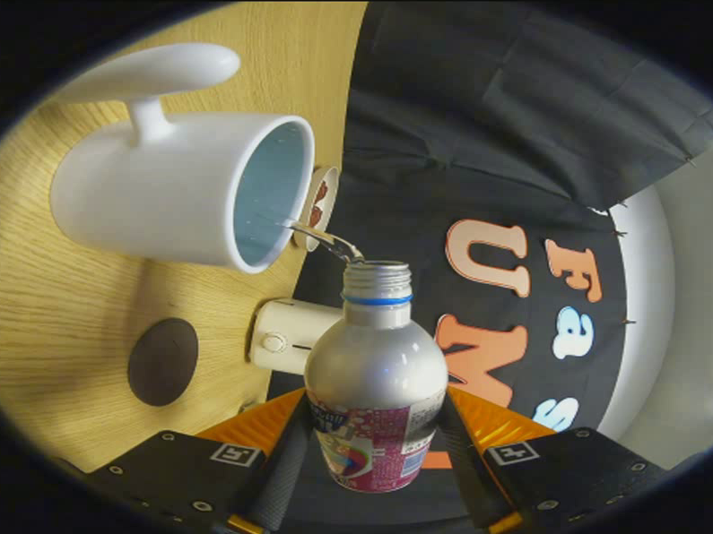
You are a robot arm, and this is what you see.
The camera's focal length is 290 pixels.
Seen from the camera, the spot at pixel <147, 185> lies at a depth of 7.5 cm.
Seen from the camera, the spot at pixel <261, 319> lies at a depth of 47.0 cm.
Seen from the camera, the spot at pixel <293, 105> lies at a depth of 28.8 cm.
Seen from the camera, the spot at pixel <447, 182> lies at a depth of 99.1 cm.
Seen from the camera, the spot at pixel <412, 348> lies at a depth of 10.9 cm.
